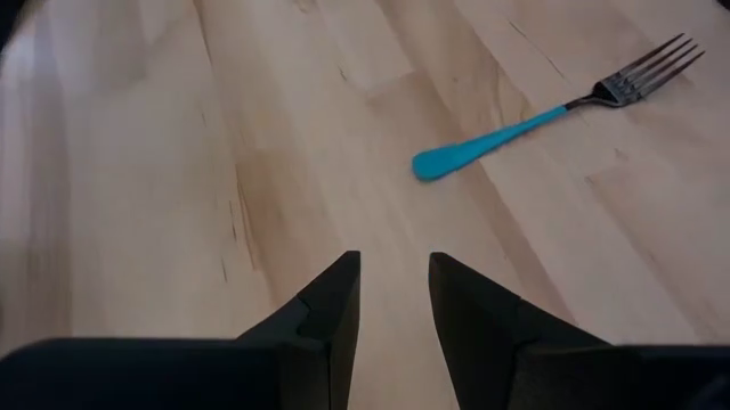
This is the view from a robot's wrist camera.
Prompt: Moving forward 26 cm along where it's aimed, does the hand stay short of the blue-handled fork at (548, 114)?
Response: no

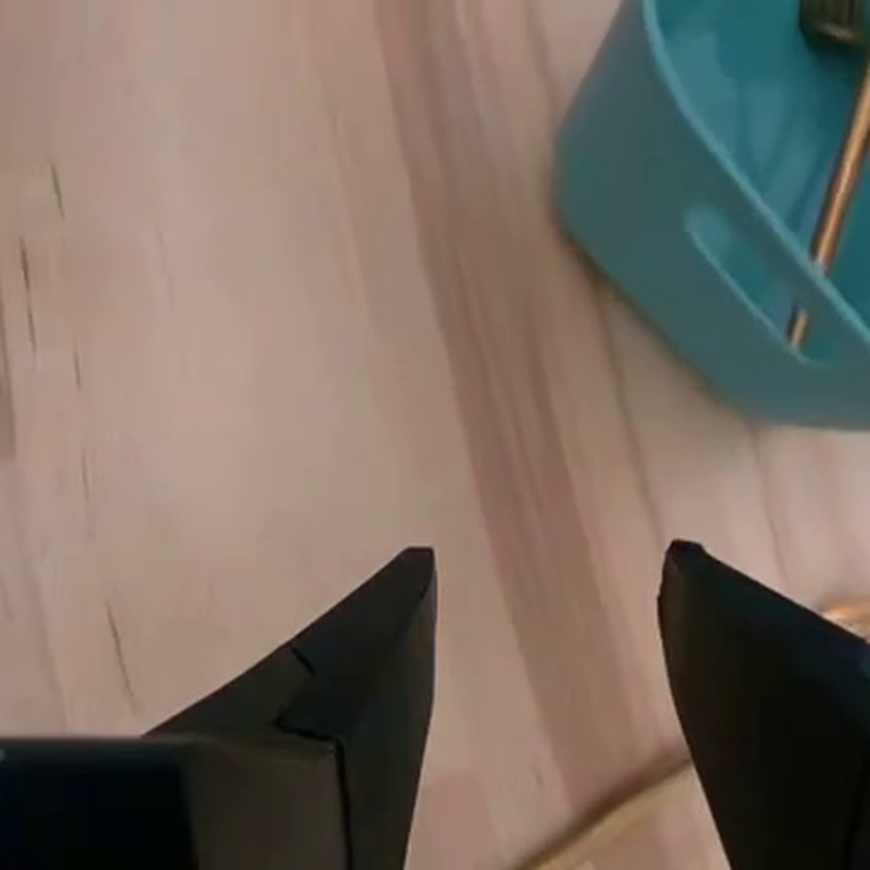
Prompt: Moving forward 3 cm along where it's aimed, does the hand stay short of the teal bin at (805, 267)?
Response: yes

